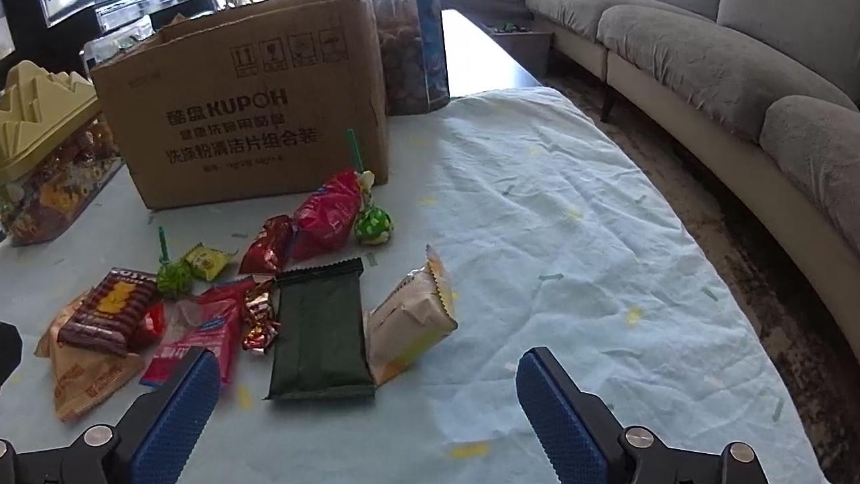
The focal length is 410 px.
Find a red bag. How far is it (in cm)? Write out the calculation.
Pixel: (323, 220)
Edges: (308, 257), (343, 171)
Apparent size = √((343 - 308)² + (257 - 171)²) = 93 px
True size ≈ 6.1 cm
Depth = focal length × true size / apparent size = 410 × 6.1 / 93 = 26.9 cm
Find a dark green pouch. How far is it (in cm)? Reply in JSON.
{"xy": [320, 350], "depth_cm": 19.9}
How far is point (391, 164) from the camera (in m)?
0.352
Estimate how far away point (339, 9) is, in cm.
24.0
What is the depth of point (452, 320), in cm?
16.3
